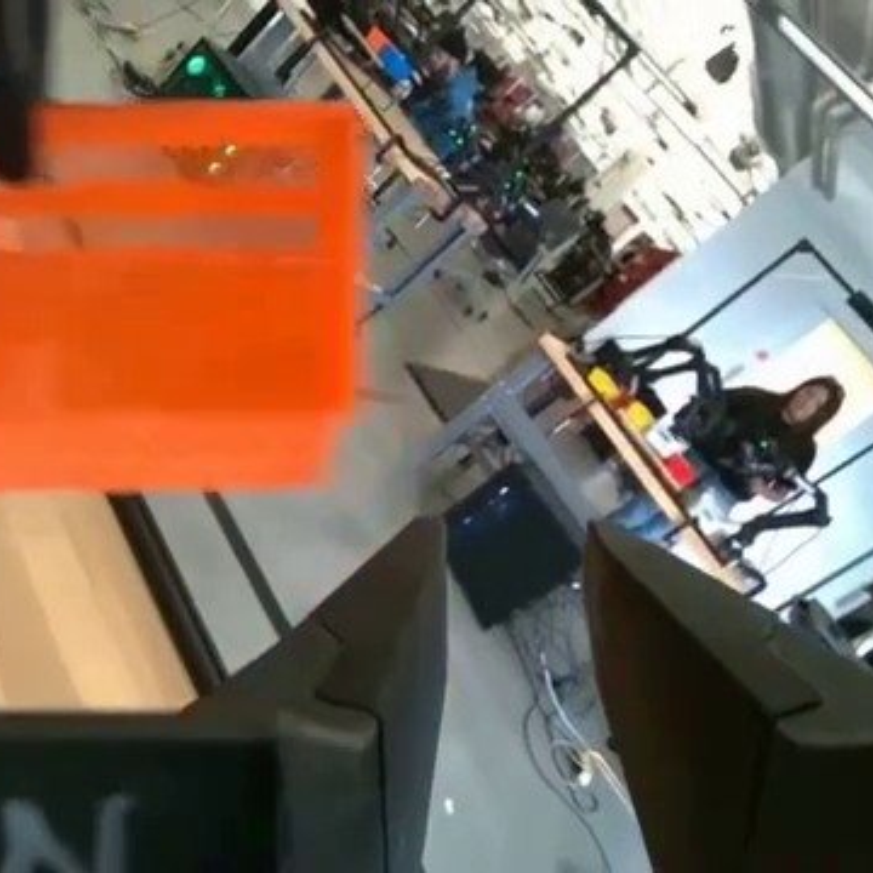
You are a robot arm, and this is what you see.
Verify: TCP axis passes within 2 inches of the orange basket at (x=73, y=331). no
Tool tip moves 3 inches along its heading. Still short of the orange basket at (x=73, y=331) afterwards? yes
